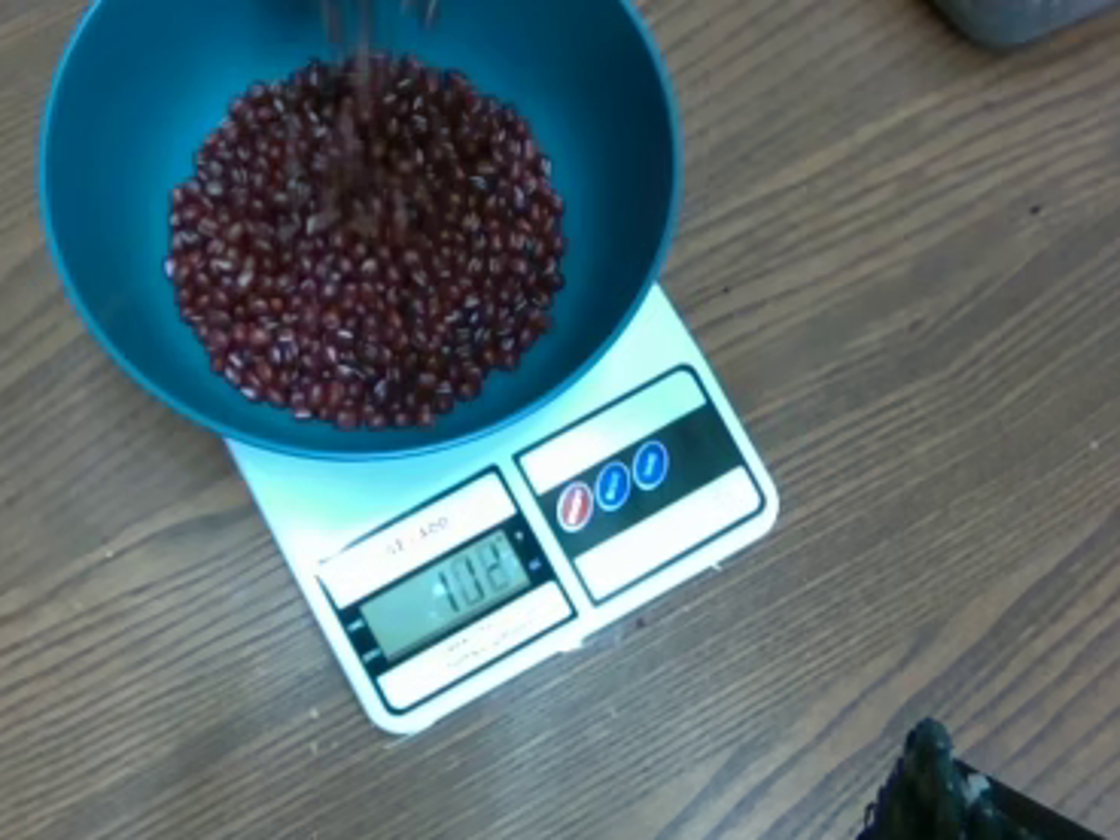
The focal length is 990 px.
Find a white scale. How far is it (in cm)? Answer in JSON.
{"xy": [482, 549], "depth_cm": 31.8}
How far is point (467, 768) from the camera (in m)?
0.321
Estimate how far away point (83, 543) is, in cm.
33.6
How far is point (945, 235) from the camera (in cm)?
36.2
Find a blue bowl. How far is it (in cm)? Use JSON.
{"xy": [196, 28], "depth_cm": 29.7}
